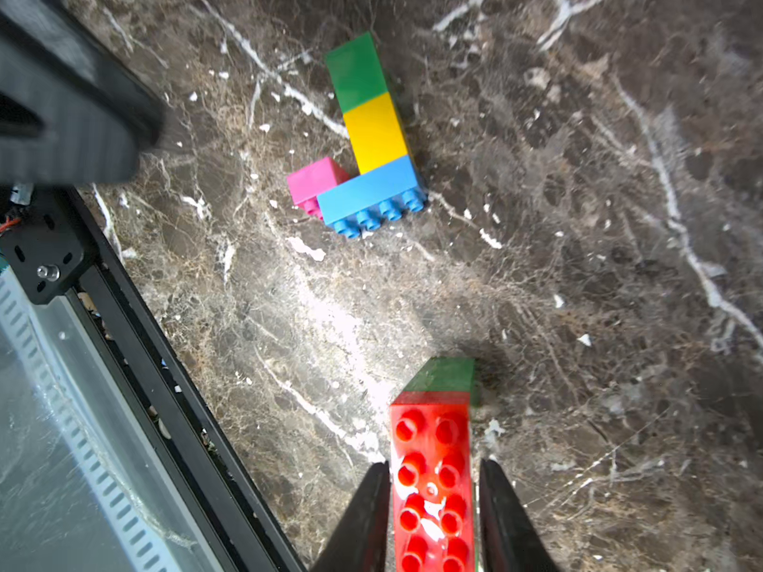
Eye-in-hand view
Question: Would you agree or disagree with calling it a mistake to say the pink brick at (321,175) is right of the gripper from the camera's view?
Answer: Agree.

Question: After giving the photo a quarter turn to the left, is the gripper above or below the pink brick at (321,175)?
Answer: Above.

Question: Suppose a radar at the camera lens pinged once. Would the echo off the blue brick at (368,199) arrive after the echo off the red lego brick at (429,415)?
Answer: Yes.

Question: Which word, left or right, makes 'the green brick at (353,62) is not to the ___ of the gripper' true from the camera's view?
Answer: Right.

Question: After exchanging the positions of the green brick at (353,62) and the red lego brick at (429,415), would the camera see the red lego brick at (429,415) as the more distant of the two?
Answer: Yes.

